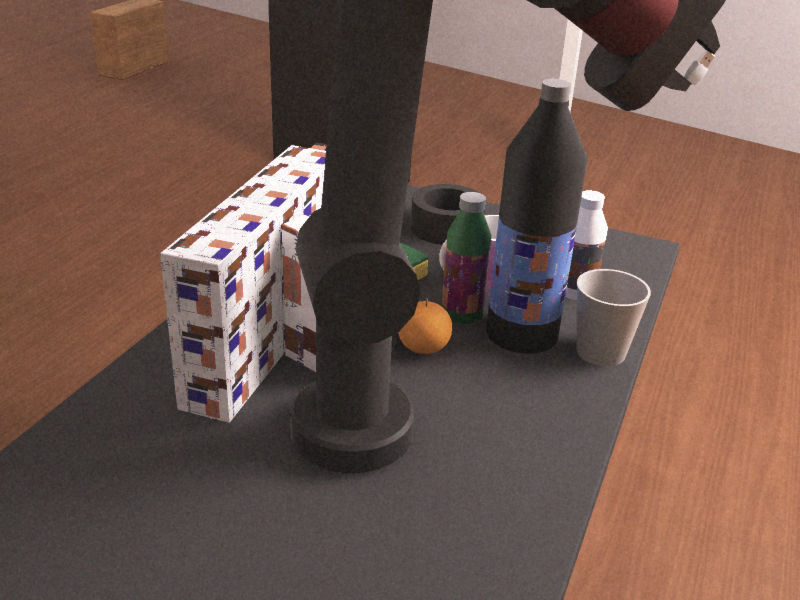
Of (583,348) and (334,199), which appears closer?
(334,199)

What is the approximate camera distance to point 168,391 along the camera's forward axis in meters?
0.943

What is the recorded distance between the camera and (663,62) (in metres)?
0.721

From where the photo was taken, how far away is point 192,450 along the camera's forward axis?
0.864 meters

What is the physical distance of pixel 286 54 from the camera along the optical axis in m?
2.852

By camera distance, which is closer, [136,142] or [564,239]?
[564,239]

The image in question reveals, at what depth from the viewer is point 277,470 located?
0.845 meters

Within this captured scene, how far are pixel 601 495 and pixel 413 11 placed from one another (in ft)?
4.191

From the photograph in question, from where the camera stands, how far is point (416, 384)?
3.192 ft

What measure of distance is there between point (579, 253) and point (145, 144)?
2394 millimetres

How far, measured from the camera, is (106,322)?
2.159 meters

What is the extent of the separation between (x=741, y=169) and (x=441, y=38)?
157.6 cm

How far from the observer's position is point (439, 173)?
304.6cm

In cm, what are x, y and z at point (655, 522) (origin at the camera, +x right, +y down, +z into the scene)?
(48.4, 42.1, 166.0)

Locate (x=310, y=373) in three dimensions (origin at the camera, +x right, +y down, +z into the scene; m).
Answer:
(-0.100, 0.082, 0.982)

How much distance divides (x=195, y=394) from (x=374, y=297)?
255mm

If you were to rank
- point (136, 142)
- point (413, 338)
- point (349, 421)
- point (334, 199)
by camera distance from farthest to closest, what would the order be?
point (136, 142) → point (413, 338) → point (349, 421) → point (334, 199)
